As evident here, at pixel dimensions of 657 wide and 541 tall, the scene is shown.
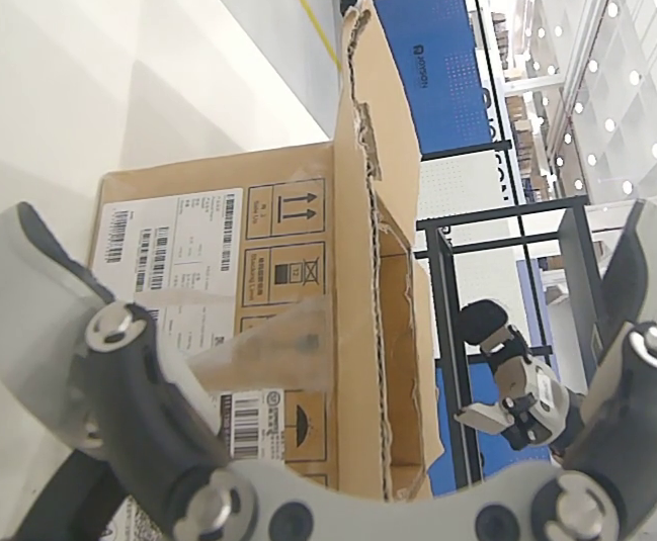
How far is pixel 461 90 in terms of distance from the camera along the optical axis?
129.87 inches

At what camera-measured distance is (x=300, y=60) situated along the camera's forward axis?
2680 mm

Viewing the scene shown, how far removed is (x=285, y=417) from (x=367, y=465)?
2.06 inches

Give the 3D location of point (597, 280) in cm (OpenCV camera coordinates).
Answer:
(56.3, 2.8, 96.8)

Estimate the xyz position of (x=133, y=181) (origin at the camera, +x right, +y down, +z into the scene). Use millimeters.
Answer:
(-122, -56, 316)

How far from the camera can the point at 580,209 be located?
99.9cm

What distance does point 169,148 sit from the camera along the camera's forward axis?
15.50 inches

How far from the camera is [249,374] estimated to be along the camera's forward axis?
26.4 cm

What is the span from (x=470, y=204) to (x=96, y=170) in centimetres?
311.9

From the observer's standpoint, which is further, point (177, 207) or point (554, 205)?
point (554, 205)

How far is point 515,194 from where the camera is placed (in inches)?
123.34

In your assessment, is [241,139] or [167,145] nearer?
[167,145]

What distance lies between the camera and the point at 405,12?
137.87 inches

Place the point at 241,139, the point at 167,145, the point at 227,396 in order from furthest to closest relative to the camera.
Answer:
the point at 241,139
the point at 167,145
the point at 227,396

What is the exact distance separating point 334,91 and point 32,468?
3.339 metres

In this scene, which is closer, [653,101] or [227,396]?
[227,396]

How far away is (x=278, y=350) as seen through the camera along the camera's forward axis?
26.2cm

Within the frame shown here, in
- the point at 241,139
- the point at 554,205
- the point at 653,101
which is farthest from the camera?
the point at 653,101

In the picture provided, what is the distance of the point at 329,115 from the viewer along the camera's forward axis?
3162 millimetres

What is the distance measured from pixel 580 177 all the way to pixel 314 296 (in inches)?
231.93

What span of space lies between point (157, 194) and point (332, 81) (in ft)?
10.630

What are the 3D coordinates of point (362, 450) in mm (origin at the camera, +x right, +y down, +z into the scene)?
(15, 77, 222)

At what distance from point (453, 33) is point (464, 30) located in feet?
0.286
